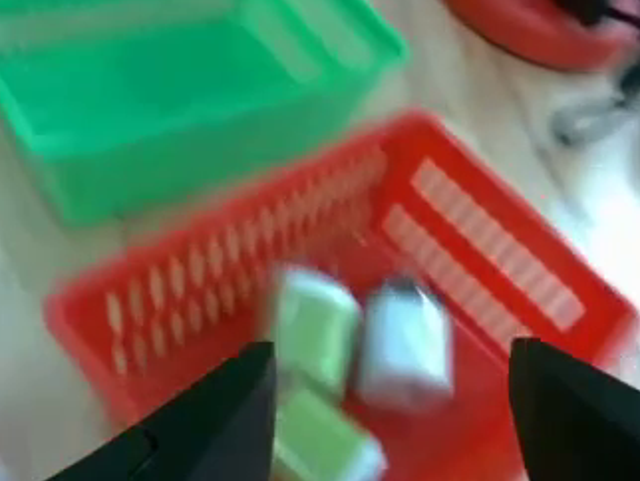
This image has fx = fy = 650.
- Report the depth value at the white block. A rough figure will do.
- ~8 in.
